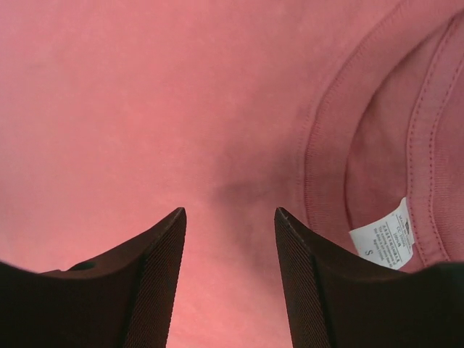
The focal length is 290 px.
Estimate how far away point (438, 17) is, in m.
0.106
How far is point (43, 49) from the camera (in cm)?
23.0
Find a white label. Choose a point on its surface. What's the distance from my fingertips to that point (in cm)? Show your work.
Where the fingertips would meet: pixel (229, 214), depth ~ 14.9 cm
White label: pixel (384, 242), depth ~ 14.1 cm
Forward = object depth - fingertip depth = 14.1 - 14.9 = -0.8 cm
Right of the fingertips ~ 7.7 cm
Down from the fingertips ~ 1.3 cm
Straight-line distance = sqrt(forward**2 + right**2 + down**2) = sqrt((-0.8)**2 + 7.7**2 + 1.3**2) = 7.8 cm
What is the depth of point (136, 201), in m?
0.231
